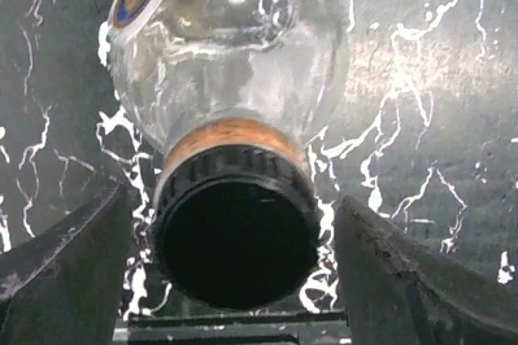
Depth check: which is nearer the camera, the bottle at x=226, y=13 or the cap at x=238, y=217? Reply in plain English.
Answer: Of the bottle at x=226, y=13 and the cap at x=238, y=217, the camera is closer to the cap.
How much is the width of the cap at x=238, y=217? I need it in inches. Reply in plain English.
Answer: Side to side, the width of the cap at x=238, y=217 is about 1.5 in.
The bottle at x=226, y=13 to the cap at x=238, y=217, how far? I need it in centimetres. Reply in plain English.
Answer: The distance of the bottle at x=226, y=13 from the cap at x=238, y=217 is about 6.7 cm.
